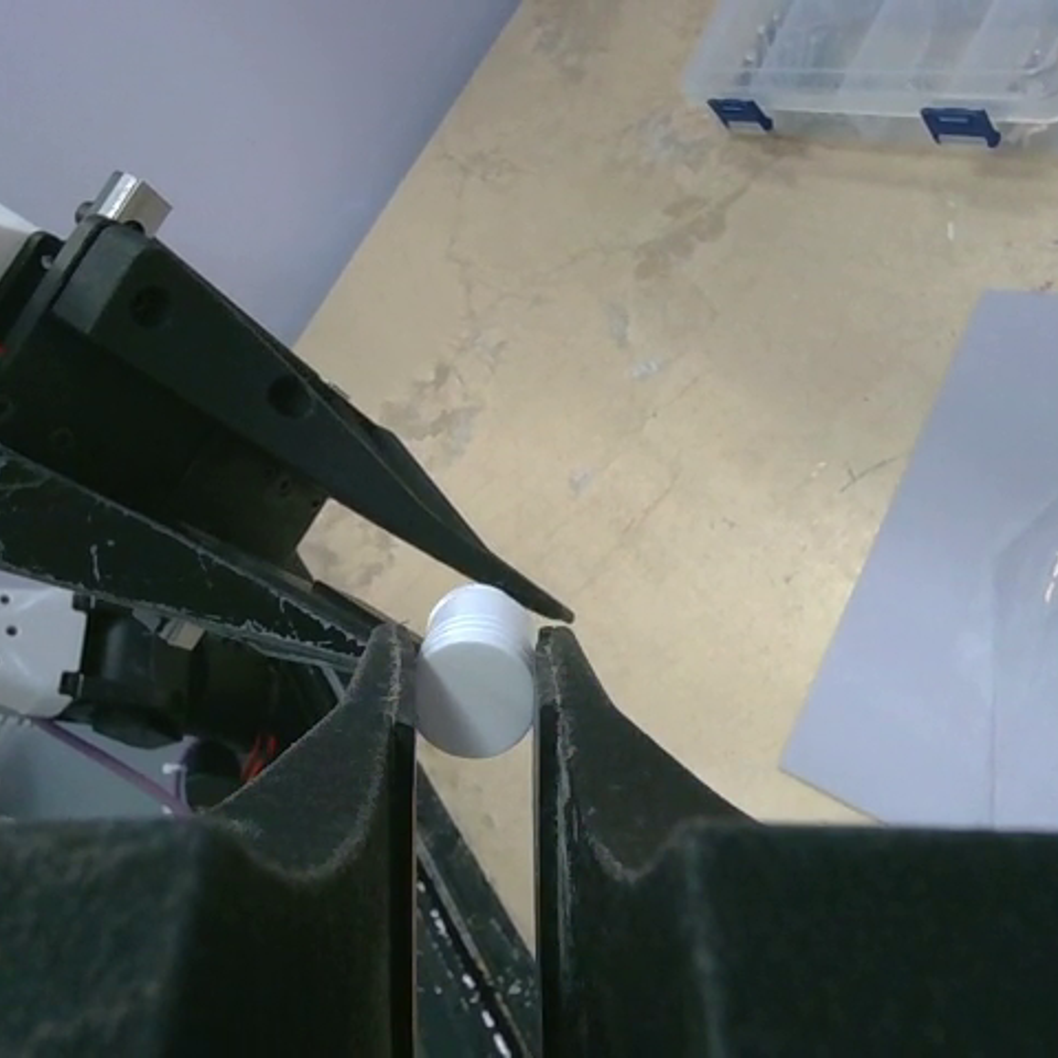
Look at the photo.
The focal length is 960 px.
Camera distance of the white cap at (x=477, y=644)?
0.140 meters
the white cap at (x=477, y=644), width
0.017 meters
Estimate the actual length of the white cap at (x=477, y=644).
0.028 meters
